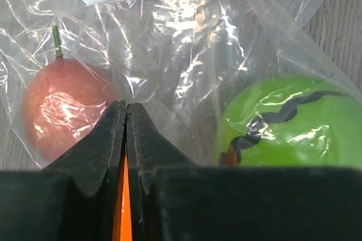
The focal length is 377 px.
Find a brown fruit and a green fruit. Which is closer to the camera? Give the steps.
Brown fruit: pixel (64, 109), depth ~ 20.8 cm
Green fruit: pixel (298, 124), depth ~ 17.5 cm
Depths: 17.5 < 20.8
Closer to the camera: green fruit
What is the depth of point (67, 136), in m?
0.206
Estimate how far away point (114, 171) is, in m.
0.083
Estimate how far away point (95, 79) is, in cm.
22.2
